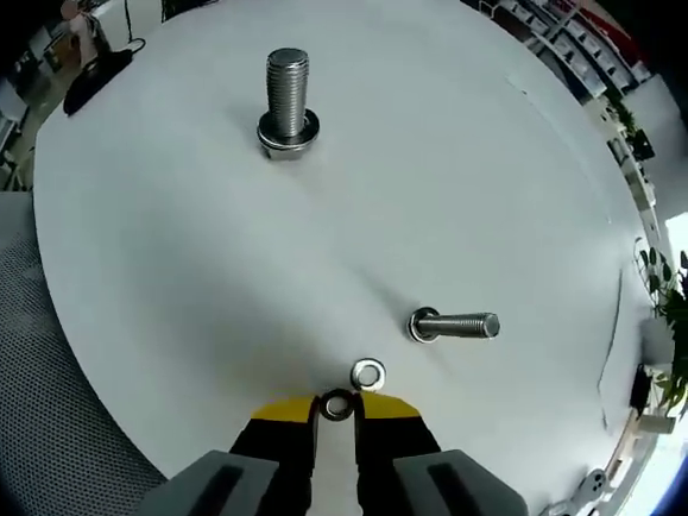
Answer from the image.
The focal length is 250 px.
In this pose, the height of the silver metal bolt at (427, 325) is 0.061 m.
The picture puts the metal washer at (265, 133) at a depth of 0.120 m.
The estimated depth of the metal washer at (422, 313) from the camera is 0.124 m.
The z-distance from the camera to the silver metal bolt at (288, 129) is 0.116 m.
